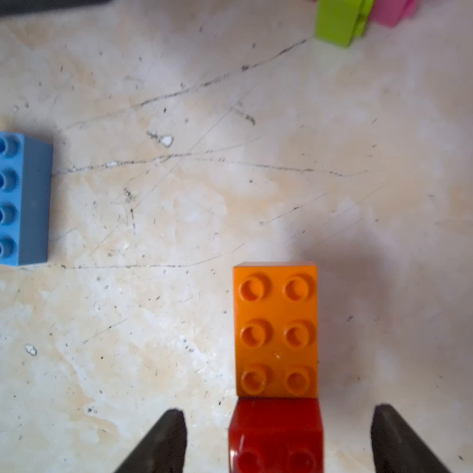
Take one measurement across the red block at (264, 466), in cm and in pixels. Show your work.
Physical span ≈ 3.0 cm
Endpoints: (229, 467), (322, 466)
Apparent span = √((322 - 229)² + (467 - 466)²) = 93 px
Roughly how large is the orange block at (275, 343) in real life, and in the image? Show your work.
Physical span ≈ 4.7 cm
Endpoints: (275, 264), (276, 397)
Apparent span = √((276 - 275)² + (397 - 264)²) = 133 px
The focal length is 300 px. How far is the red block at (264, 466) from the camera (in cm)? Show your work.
Depth = focal length × physical span / apparent span = 300 × 3.0 / 93 = 9.7 cm
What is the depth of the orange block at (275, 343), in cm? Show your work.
Depth = focal length × physical span / apparent span = 300 × 4.7 / 133 = 10.6 cm
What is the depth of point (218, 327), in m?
0.174
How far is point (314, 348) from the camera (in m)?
0.113
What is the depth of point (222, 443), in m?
0.179
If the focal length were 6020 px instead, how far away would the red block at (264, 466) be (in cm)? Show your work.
Depth = focal length × physical span / apparent span = 6020 × 3.0 / 93 = 194.2 cm
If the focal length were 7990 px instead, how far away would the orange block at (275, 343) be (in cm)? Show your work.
Depth = focal length × physical span / apparent span = 7990 × 4.7 / 133 = 282.4 cm
